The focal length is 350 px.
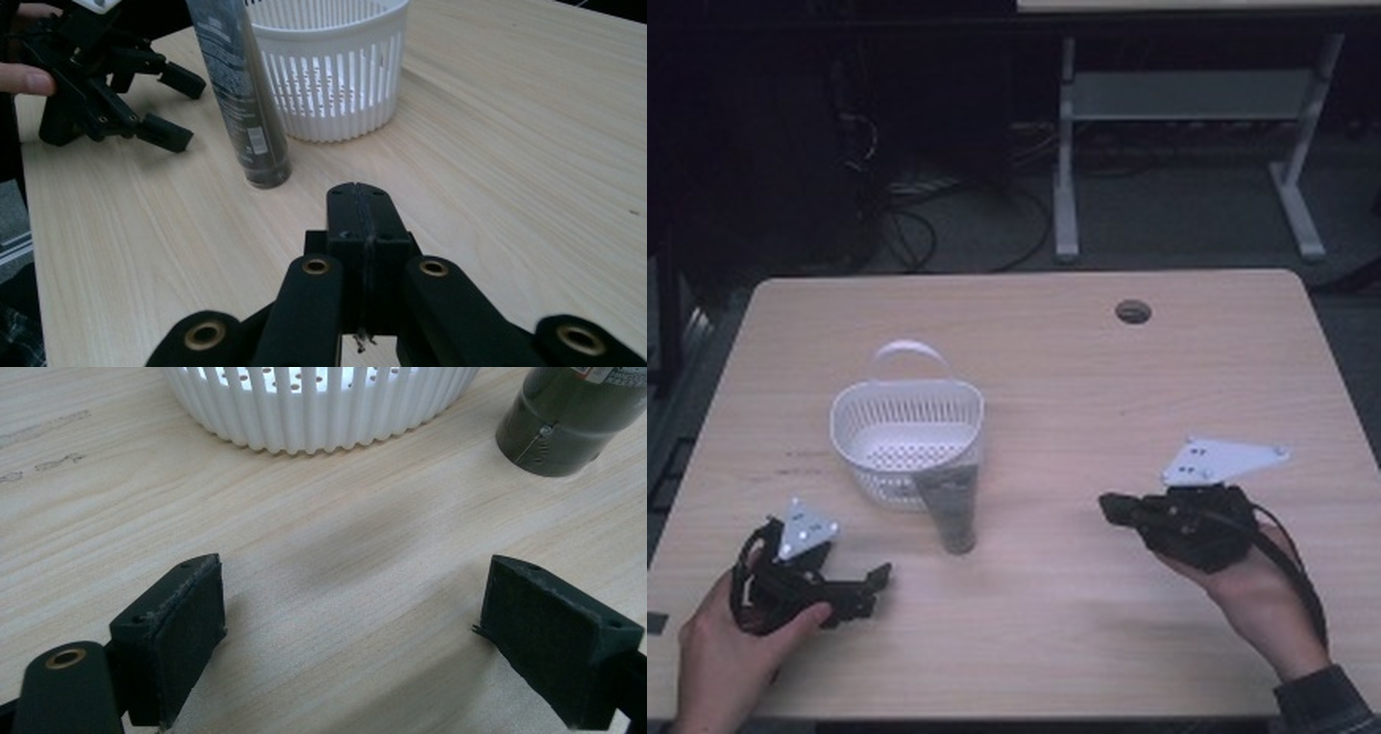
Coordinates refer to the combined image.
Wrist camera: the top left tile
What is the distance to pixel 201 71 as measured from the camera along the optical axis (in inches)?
15.66

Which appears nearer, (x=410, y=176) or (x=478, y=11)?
(x=410, y=176)

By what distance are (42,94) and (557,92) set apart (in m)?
0.422

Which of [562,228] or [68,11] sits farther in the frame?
[68,11]

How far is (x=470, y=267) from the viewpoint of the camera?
209 mm

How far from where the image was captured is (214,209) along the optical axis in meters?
0.260

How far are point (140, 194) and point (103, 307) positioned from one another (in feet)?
0.307

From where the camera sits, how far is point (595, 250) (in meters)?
0.208

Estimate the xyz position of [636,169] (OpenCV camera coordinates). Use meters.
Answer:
(0.223, -0.010, 0.245)

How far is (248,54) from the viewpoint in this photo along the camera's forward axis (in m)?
0.185

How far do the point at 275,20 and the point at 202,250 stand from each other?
23.5 cm

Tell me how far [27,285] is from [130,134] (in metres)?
0.172

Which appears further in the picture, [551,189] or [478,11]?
[478,11]

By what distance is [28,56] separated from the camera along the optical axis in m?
0.250

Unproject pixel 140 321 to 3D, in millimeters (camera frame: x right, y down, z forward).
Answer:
(-112, 84, 207)

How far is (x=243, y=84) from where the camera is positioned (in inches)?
7.68

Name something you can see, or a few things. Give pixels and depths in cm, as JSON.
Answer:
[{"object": "basket", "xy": [342, 67], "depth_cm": 23.6}, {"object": "tube", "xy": [240, 91], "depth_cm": 19.8}]

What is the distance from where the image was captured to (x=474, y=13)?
1.408 ft
